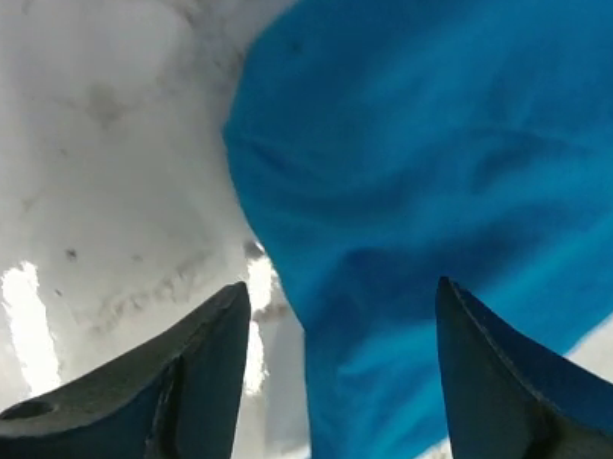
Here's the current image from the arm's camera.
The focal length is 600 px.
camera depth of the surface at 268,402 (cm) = 20.3
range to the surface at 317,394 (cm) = 17.2
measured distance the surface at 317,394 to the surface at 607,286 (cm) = 9.8
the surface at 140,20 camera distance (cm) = 11.7
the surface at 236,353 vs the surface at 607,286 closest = surface at 236,353
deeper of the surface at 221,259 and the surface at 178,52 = surface at 221,259
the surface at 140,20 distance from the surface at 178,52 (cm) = 0.9
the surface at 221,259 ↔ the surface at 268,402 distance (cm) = 6.8
